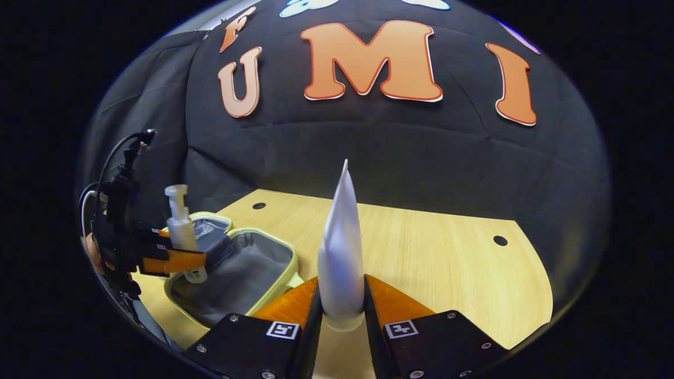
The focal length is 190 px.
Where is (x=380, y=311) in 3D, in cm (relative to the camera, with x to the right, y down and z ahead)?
(2.5, 7.9, 8.0)

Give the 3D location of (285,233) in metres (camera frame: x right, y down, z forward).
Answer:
(-0.149, 0.142, 0.495)

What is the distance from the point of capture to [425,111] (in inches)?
14.62

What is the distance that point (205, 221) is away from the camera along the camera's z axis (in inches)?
18.00

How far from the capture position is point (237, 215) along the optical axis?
0.59 meters

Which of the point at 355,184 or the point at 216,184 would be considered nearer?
the point at 355,184

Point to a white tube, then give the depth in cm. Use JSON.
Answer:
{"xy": [340, 254], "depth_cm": 9.8}

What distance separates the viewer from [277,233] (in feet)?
1.62

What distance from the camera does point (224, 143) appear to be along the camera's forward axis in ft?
2.15

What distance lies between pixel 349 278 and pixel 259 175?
696mm

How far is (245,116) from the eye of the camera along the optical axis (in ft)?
1.82

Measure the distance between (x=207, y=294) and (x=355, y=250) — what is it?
0.38 meters

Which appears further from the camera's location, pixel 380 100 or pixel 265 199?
pixel 265 199

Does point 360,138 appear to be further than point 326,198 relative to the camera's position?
No

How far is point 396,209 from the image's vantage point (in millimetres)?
584

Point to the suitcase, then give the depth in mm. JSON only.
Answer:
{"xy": [241, 271], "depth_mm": 326}

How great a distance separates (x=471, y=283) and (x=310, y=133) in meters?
0.62

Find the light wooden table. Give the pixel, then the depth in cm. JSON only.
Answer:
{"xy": [428, 254], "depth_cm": 37.6}

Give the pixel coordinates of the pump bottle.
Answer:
[180, 229]

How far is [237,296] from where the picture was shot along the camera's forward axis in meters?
0.26

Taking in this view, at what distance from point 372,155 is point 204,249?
516mm
